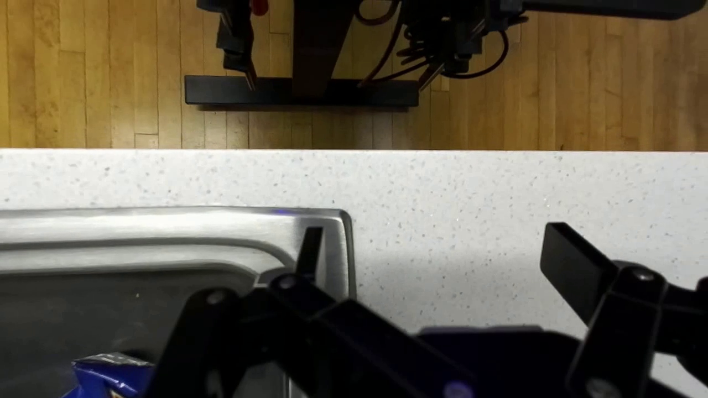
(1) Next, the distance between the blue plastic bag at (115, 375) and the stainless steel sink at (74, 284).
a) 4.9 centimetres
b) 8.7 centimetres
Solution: b
